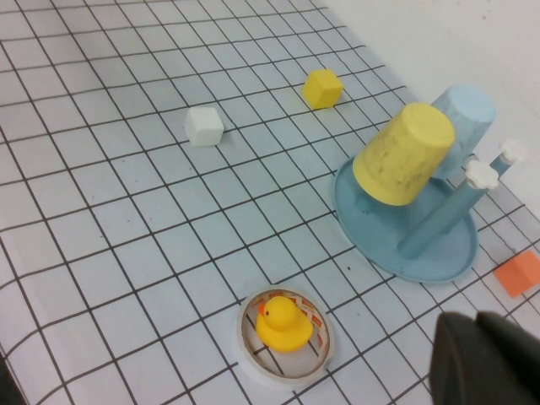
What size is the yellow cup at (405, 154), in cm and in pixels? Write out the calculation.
Actual span ≈ 10.1 cm
Endpoints: (369, 194), (443, 114)
Span in the image = √((443 - 369)² + (194 - 114)²) = 109 px
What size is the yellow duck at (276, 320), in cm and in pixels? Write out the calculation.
Actual span ≈ 5.0 cm
Endpoints: (261, 304), (300, 346)
Span in the image = √((300 - 261)² + (346 - 304)²) = 57 px
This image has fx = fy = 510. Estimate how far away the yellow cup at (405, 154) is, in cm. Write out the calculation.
Depth = focal length × actual span / span in the image = 510 × 10.1 / 109 = 47.3 cm
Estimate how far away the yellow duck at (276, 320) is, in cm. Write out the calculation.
Depth = focal length × actual span / span in the image = 510 × 5.0 / 57 = 44.7 cm
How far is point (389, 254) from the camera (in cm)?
55.2
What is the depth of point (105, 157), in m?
0.516
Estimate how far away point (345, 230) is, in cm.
55.2
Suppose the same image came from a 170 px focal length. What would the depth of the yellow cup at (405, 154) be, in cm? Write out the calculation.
Depth = focal length × actual span / span in the image = 170 × 10.1 / 109 = 15.8 cm
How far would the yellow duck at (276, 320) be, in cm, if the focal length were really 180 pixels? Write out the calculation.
Depth = focal length × actual span / span in the image = 180 × 5.0 / 57 = 15.8 cm
